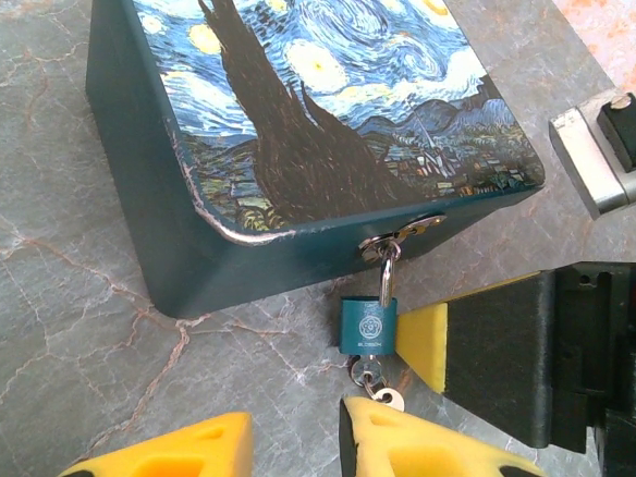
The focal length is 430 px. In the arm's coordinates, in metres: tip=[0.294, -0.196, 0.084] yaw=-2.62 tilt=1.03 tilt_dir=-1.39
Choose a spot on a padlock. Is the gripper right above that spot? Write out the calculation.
Padlock: pixel (368, 325)
Going straight down, the gripper lands at: (197, 448)
Error right in the picture ≈ 0.062 m
Error up in the picture ≈ 0.048 m
Picture right, in the arm's axes = (cos(yaw), sin(yaw)) = (cos(-2.62), sin(-2.62)) = (-0.867, -0.498)
Picture up, in the arm's axes = (-sin(yaw), cos(yaw)) = (0.498, -0.867)
Move = error right * picture right + error up * picture up = 0.062 * (-0.867, -0.498) + 0.048 * (0.498, -0.867) = (-0.030, -0.072) m
Goal = tip + move = (0.294, -0.196) + (-0.030, -0.072) = (0.264, -0.268) m
Distance to move = sqrt((-0.030)^2 + (-0.072)^2) = 0.078 m
Lined up (within 0.02 m)? 0.078 >= 0.02, so no
